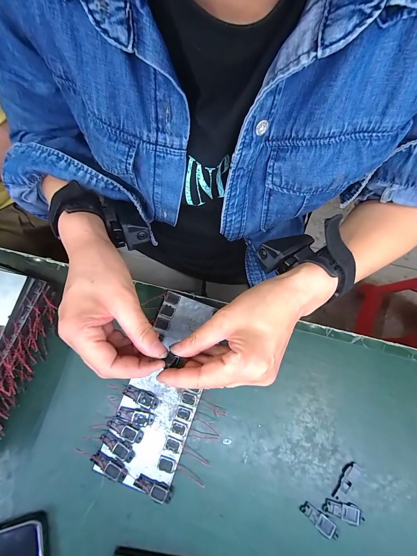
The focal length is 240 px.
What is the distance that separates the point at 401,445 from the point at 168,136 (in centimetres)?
39.8

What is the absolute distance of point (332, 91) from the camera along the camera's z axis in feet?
0.54

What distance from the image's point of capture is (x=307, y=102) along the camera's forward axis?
176 millimetres

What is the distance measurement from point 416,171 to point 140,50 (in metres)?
0.25

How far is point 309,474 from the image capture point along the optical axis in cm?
25.8

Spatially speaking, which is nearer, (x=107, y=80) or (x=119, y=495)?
(x=107, y=80)

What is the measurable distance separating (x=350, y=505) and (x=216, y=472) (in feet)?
0.46

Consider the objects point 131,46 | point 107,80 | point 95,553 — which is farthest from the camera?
point 95,553

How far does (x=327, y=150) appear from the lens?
0.20m

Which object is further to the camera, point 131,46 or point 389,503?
point 389,503

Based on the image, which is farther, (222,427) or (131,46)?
(222,427)

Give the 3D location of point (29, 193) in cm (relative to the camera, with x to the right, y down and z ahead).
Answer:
(-20.5, -9.6, 27.9)

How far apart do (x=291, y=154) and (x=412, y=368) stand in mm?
287

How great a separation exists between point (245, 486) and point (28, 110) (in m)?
0.44

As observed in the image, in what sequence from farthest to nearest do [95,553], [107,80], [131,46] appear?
1. [95,553]
2. [107,80]
3. [131,46]

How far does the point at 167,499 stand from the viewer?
0.797 feet

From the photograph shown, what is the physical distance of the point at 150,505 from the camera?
250mm

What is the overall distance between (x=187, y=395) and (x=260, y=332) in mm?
134

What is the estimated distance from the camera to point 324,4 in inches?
4.76

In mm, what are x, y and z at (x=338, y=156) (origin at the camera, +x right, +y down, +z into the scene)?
(107, -99, 200)

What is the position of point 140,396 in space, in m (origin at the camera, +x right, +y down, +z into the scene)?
(-0.074, 0.130, 0.268)

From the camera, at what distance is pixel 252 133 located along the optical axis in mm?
181

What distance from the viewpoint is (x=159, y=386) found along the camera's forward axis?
27.5 cm
